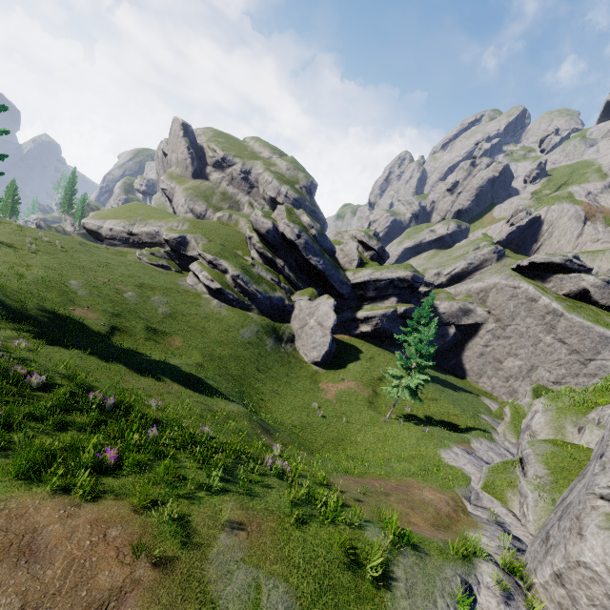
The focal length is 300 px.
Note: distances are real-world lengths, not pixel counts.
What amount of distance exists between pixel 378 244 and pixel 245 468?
47763mm

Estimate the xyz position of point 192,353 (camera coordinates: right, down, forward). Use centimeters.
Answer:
(-1052, 449, 2842)

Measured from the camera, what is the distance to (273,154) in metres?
72.9

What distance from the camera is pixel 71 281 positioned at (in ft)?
91.6

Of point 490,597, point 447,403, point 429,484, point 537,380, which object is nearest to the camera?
point 490,597

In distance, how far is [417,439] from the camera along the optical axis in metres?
25.2

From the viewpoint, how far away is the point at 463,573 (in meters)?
9.40

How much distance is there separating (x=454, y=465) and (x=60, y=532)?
21512mm

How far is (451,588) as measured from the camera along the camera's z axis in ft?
28.9

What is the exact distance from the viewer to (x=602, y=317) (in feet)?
136

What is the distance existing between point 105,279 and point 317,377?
2560 centimetres

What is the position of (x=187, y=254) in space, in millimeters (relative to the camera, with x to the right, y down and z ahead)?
(-18139, -7711, 47000)

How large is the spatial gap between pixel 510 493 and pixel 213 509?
17429 millimetres

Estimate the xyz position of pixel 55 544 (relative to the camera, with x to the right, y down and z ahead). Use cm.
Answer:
(-520, 500, 636)

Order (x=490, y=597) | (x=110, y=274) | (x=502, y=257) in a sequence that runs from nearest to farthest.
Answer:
(x=490, y=597) → (x=110, y=274) → (x=502, y=257)

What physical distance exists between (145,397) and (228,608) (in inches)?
472

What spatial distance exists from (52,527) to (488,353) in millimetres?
54849

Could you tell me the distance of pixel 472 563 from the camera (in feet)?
32.6

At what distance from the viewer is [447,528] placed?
13.5 m

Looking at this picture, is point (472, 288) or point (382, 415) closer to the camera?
point (382, 415)

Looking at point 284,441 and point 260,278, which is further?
point 260,278

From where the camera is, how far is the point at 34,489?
756cm
